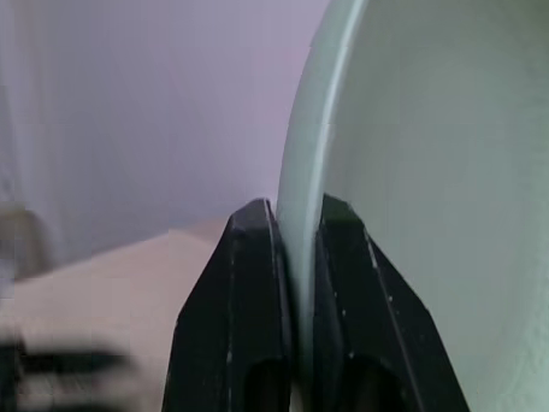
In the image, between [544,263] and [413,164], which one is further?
[544,263]

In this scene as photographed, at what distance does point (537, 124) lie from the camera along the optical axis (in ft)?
0.591

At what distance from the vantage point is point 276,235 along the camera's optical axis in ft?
0.240

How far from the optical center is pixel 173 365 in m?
0.061

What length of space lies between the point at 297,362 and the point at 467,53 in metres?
0.117

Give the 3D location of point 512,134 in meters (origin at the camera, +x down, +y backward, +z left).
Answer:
(-0.026, -0.174, -0.085)

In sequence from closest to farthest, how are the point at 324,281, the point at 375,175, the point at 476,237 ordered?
the point at 324,281, the point at 375,175, the point at 476,237

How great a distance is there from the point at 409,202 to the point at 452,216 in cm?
2.8

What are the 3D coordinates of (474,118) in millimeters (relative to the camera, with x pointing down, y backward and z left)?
(-29, -158, -65)

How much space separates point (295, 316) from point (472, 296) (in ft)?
0.390

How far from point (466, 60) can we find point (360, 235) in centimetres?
10.2

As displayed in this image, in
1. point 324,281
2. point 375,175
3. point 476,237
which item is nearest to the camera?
point 324,281

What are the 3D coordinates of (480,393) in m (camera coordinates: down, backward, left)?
(0.063, -0.168, -0.069)

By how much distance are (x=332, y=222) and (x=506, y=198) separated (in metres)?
0.128

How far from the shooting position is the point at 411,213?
0.449 feet

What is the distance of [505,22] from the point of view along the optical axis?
15.4 cm

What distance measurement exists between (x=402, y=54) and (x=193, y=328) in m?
0.094

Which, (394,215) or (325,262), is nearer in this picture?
(325,262)

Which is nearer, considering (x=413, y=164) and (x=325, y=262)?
(x=325, y=262)

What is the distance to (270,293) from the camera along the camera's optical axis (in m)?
0.065

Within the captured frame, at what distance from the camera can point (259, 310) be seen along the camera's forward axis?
64 mm

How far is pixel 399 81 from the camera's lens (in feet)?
0.410

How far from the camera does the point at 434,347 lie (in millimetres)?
65
